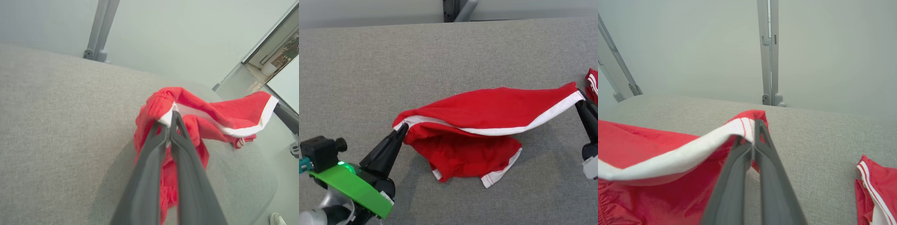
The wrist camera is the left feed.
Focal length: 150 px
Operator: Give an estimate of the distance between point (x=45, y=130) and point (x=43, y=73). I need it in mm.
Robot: Straight line: 133 millimetres.
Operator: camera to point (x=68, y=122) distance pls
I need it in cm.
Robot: Close to 25.8 centimetres.
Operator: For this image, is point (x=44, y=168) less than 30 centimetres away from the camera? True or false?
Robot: True.
